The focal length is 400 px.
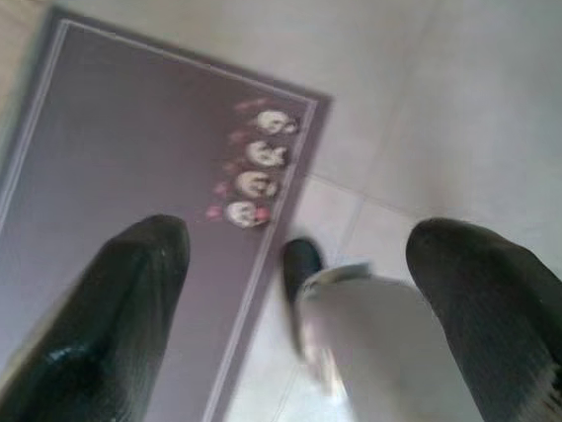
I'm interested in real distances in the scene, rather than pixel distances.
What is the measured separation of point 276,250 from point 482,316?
1.748 feet

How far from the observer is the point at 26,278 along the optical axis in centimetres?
59.1

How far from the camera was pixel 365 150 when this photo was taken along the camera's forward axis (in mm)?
613

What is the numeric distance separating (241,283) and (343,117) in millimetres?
299

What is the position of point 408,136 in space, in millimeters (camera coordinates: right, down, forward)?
(198, -115, 615)

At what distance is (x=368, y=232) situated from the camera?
0.61 meters

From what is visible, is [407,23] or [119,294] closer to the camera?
[119,294]

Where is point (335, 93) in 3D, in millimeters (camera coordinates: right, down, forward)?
(84, -183, 614)

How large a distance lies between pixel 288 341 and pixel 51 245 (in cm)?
38.7

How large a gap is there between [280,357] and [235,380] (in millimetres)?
76

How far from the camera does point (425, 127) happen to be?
2.021 feet

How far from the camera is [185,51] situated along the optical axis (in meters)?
0.61

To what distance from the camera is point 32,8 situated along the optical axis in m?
0.55

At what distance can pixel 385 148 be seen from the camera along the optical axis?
2.014 ft

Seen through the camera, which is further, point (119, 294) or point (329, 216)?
point (329, 216)

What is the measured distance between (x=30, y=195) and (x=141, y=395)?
2.086 ft

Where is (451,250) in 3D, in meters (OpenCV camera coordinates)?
(0.036, 0.008, 0.083)

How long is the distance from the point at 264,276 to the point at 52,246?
0.32 meters

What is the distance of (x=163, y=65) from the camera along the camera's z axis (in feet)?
1.99

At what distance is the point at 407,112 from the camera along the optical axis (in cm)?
61.6

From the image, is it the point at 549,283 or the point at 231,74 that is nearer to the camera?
the point at 549,283
